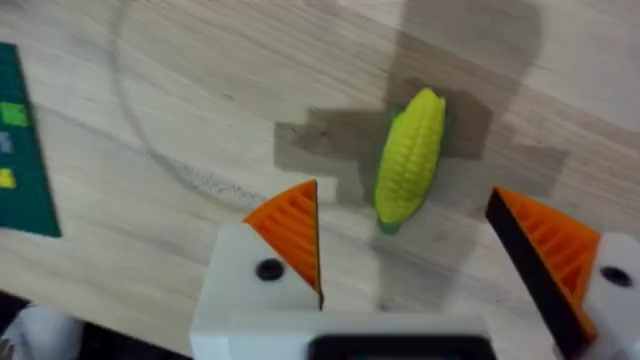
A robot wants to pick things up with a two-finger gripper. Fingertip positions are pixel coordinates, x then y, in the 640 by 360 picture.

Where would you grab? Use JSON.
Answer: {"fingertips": [[362, 155], [444, 172]]}

